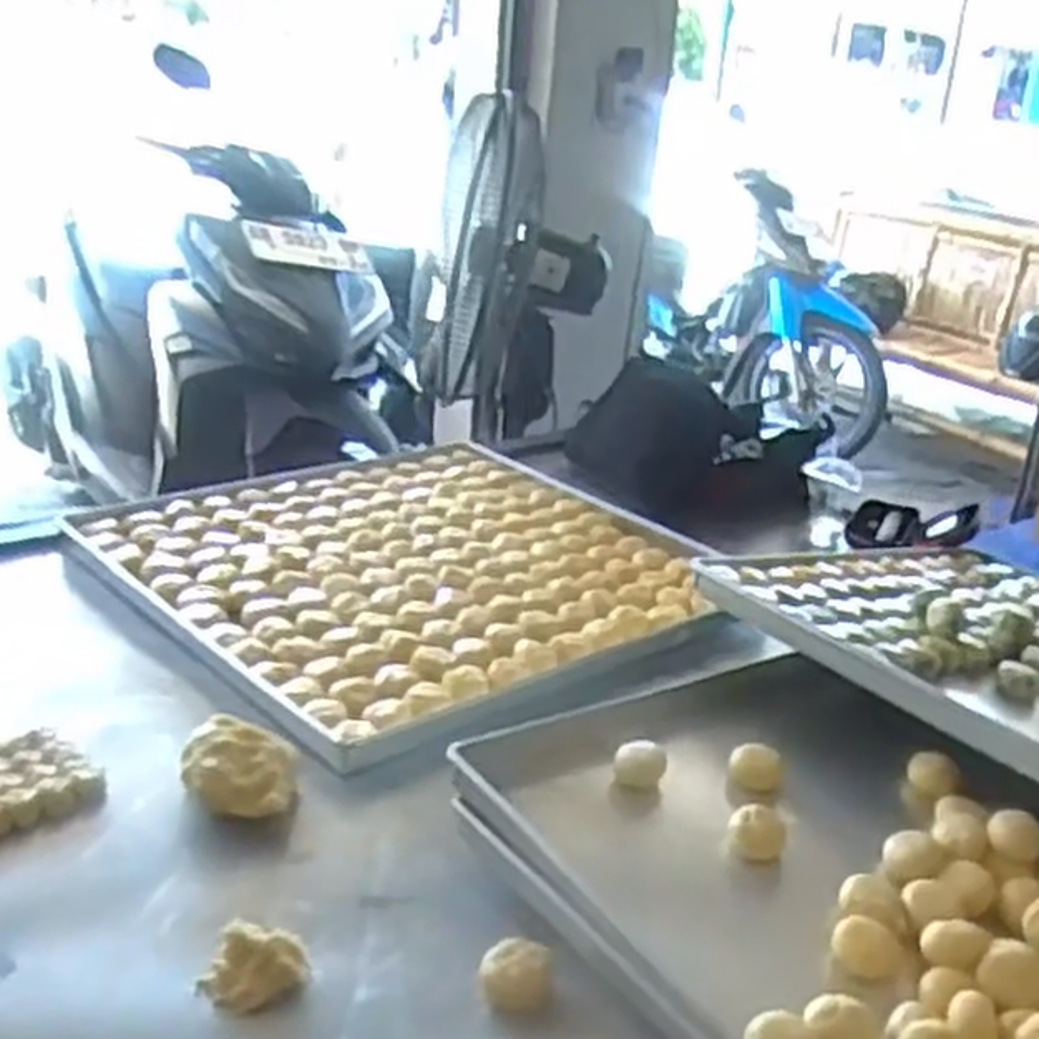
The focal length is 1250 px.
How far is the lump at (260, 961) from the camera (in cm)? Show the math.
Opposite edges: (220, 933), (310, 975)
Real size ≈ 5.6 cm
Size in the image = sqrt((310 - 220)^2 + (975 - 933)^2) = 99 px
Depth = focal length * real size / size in the image = 1250 * 5.6 / 99 = 70.7 cm
